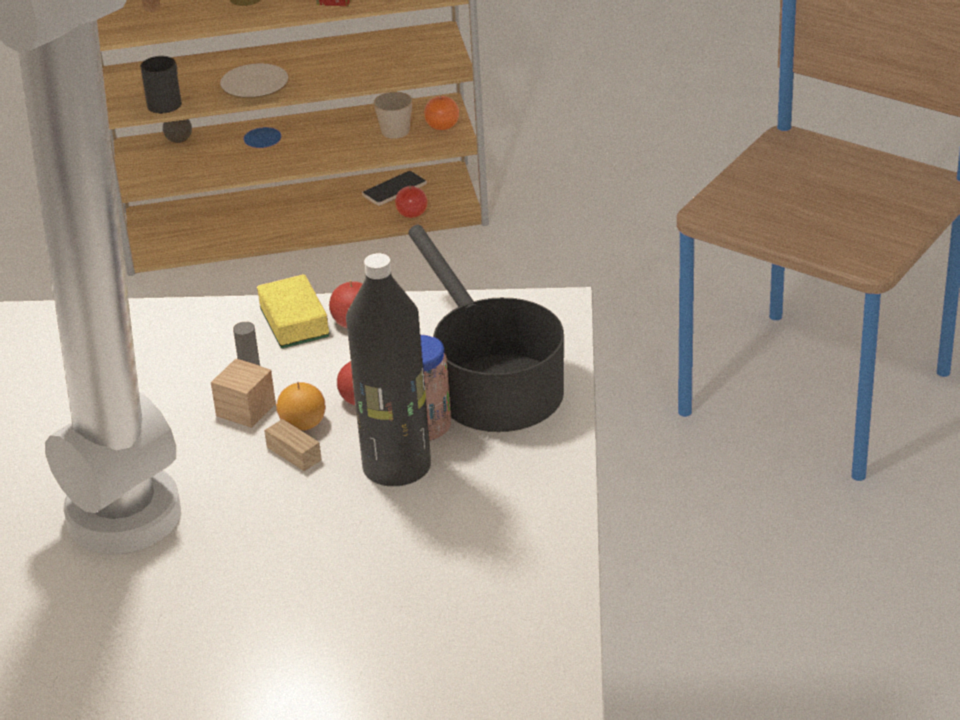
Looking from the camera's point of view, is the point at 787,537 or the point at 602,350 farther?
the point at 602,350

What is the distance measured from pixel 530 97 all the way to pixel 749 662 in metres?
2.015

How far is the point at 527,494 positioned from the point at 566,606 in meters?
0.206

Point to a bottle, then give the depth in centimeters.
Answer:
[388,378], 247.0 centimeters

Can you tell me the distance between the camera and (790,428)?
4.036 meters

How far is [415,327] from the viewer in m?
2.456

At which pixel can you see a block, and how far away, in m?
[243, 392], 2.649 m

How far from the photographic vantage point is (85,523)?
2491 millimetres

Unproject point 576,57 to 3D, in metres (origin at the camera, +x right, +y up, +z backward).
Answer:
(0.248, 0.778, -5.289)

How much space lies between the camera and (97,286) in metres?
2.271

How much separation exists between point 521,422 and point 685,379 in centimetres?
142.8

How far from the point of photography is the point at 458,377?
261.5 centimetres

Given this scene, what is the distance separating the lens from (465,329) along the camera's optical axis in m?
2.734

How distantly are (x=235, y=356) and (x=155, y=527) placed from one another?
38.5cm

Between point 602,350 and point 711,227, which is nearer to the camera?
point 711,227

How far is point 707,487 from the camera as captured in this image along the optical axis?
3.907 m

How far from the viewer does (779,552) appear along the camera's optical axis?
3.751 metres

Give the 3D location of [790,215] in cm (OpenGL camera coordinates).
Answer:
(57.5, 26.8, -380.8)
